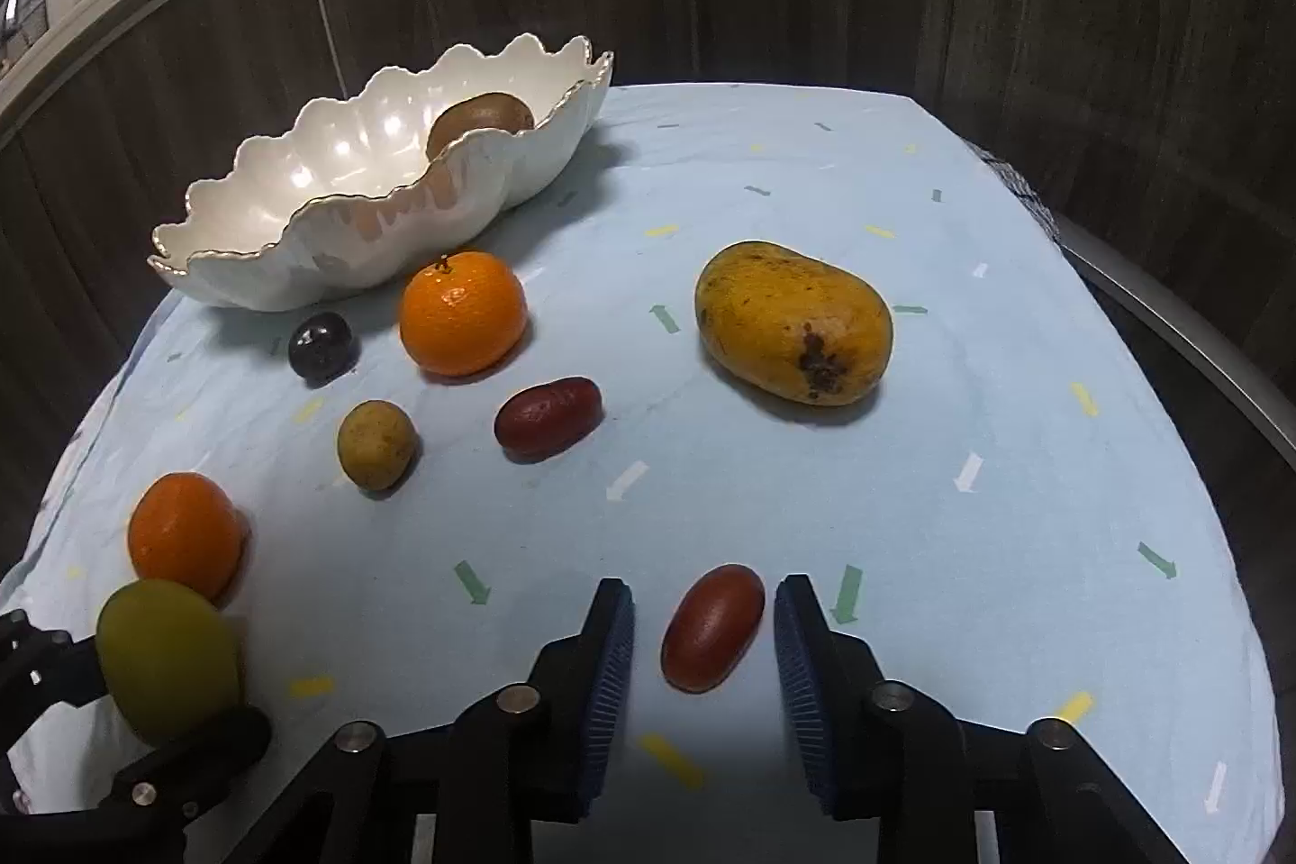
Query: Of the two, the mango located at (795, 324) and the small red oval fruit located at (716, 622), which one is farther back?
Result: mango
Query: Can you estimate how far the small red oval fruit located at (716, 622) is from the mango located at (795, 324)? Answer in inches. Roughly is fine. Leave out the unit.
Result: 3
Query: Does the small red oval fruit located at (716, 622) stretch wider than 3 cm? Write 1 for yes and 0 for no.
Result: 0
